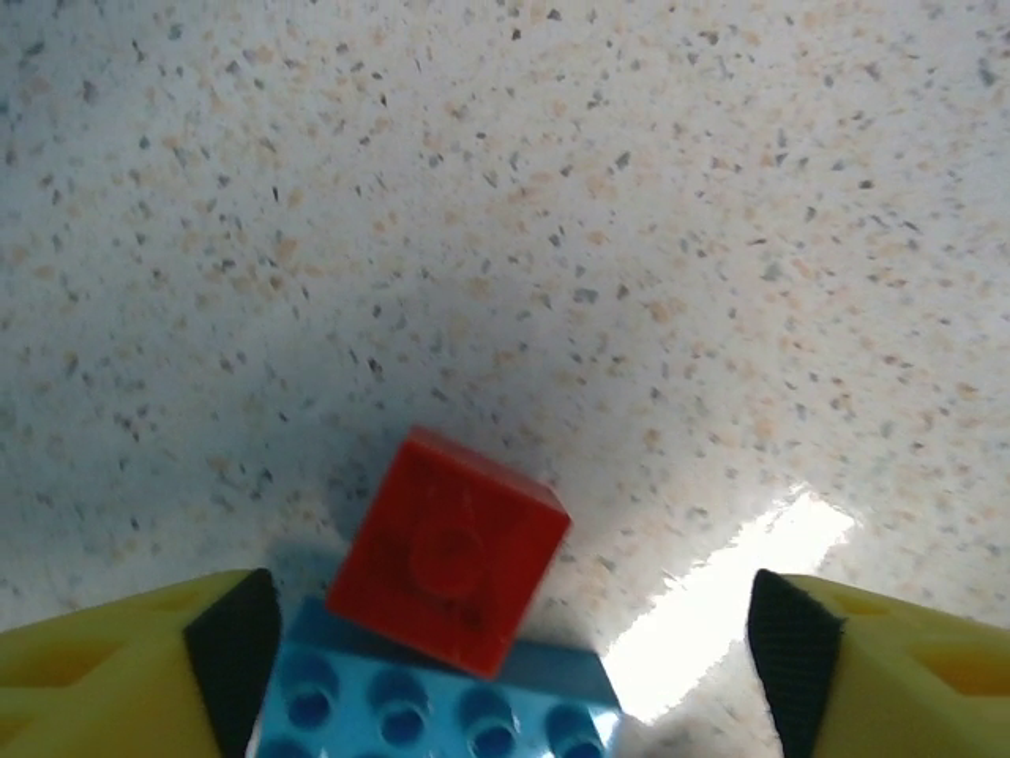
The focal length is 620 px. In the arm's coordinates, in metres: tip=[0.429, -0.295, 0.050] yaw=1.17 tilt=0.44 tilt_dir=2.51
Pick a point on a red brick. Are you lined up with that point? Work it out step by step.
Red brick: at (450, 548)
Going straight down, the gripper lands at: (506, 577)
Offset right in the picture: about -0.010 m
Offset up in the picture: about 0.006 m
Picture right, in the arm's axes = (cos(yaw), sin(yaw)) = (cos(1.17), sin(1.17)) = (0.390, 0.921)
Picture up, in the arm's axes = (-sin(yaw), cos(yaw)) = (-0.921, 0.390)
Move = offset right * picture right + offset up * picture up = -0.010 * (0.390, 0.921) + 0.006 * (-0.921, 0.390) = (-0.009, -0.007) m
New position = tip + move = (0.429, -0.295) + (-0.009, -0.007) = (0.420, -0.302) m
Length of the move = sqrt((-0.009)^2 + (-0.007)^2) = 0.011 m
Lined up (within 0.02 m)? 0.011 < 0.02, so yes
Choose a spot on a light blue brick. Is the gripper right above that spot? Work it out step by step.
Light blue brick: at (442, 703)
Going straight down, the gripper lands at: (506, 577)
Offset right in the picture: about -0.010 m
Offset up in the picture: about -0.024 m
Picture right, in the arm's axes = (cos(yaw), sin(yaw)) = (cos(1.17), sin(1.17)) = (0.390, 0.921)
Picture up, in the arm's axes = (-sin(yaw), cos(yaw)) = (-0.921, 0.390)
Move = offset right * picture right + offset up * picture up = -0.010 * (0.390, 0.921) + (-0.024) * (-0.921, 0.390) = (0.018, -0.019) m
New position = tip + move = (0.429, -0.295) + (0.018, -0.019) = (0.447, -0.314) m
Length of the move = sqrt(0.018^2 + (-0.019)^2) = 0.026 m
Lined up (within 0.02 m)? 0.026 >= 0.02, so no
